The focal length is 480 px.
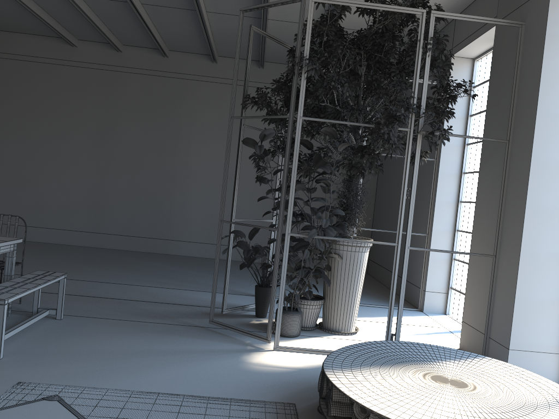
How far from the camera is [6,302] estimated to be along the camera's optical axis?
12.4ft

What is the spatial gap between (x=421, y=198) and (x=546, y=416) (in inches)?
202

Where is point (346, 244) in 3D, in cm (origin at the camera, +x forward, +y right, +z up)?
(537, 75, -39)

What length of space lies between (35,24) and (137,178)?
352cm

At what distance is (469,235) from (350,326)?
238cm

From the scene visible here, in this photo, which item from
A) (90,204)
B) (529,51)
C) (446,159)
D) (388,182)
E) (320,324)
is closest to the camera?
(529,51)

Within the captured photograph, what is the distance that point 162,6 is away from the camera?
306 inches

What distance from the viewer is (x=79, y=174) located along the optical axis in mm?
10251

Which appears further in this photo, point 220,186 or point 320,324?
point 220,186

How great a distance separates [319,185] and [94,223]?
4.87 m

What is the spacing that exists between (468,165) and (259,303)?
11.9 feet

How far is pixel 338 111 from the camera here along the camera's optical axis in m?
4.96

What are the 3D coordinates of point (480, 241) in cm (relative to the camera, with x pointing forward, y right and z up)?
(516, 214, -34)

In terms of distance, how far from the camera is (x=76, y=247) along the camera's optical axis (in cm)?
1007

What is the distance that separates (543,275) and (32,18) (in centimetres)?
942

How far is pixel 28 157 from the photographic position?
1018cm

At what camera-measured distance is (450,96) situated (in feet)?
17.2

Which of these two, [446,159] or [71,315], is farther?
[446,159]

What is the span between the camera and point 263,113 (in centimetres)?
1041

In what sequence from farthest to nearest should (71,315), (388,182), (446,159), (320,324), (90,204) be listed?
(90,204) → (388,182) → (446,159) → (320,324) → (71,315)

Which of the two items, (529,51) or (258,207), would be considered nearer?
(529,51)

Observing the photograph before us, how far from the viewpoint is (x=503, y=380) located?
3370 millimetres

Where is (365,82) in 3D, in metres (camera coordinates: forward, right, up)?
(5.17, 0.92, 1.36)
